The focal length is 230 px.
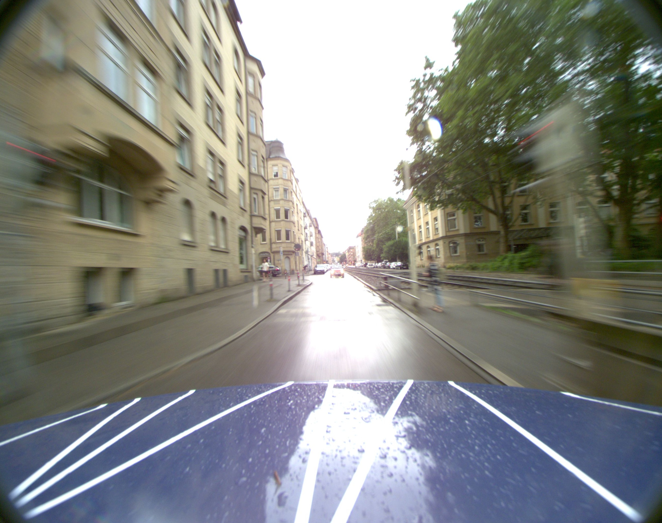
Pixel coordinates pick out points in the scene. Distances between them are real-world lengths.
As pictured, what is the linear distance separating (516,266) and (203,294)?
24.2 meters

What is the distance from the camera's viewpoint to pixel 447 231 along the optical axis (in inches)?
1374

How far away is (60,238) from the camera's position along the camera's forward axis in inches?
217

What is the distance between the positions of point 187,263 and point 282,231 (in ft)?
82.1

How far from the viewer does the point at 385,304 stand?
10.6 metres

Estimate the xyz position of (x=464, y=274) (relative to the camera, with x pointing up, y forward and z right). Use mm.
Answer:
(-1224, 27616, 15655)

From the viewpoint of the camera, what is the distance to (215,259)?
12.5 m

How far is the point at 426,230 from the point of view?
1643 inches

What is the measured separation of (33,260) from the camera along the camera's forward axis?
5.00 metres

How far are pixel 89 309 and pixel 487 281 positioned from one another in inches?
842

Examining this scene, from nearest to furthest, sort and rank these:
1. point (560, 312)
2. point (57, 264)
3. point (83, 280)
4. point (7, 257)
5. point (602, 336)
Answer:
point (602, 336) < point (560, 312) < point (7, 257) < point (57, 264) < point (83, 280)

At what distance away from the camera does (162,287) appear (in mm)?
8607

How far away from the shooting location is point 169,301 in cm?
893

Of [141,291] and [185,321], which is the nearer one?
[185,321]

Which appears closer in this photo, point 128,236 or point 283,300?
point 128,236

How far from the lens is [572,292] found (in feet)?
9.41

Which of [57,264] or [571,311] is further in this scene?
[57,264]

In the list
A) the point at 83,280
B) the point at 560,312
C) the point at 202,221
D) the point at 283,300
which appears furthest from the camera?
the point at 202,221

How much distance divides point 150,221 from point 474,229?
36590 mm

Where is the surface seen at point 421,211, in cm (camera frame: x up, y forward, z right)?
(997, 4372, 1670)

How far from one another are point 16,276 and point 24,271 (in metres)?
0.16

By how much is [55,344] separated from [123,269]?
8.97 ft

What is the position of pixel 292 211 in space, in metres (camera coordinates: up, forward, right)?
(8.08, 35.81, -6.13)
